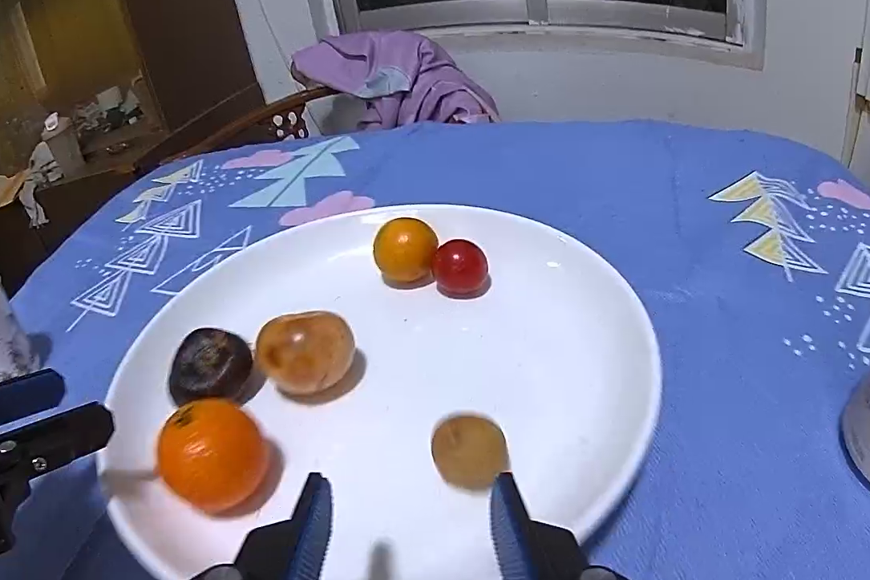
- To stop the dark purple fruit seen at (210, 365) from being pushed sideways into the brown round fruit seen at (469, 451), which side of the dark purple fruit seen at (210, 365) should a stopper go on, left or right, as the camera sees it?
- right
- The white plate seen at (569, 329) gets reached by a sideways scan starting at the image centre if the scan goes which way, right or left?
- right
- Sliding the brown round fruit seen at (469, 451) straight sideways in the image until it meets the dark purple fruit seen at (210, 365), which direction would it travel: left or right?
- left
